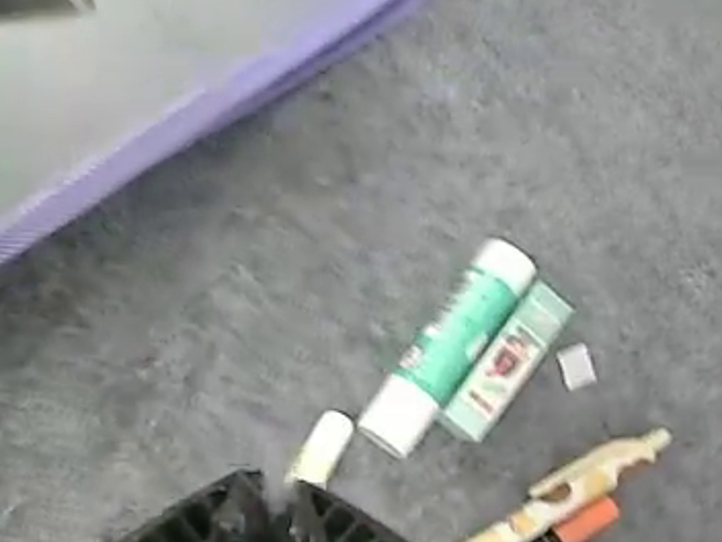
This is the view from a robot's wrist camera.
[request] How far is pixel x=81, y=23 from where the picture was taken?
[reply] It's about 30.6 cm away.
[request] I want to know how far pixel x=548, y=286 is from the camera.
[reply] Maybe 33.5 cm.
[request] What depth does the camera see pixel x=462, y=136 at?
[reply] 33.7 cm from the camera.
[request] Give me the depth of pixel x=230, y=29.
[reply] Looks like 32.0 cm.
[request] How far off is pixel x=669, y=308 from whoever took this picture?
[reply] Maybe 35.2 cm.
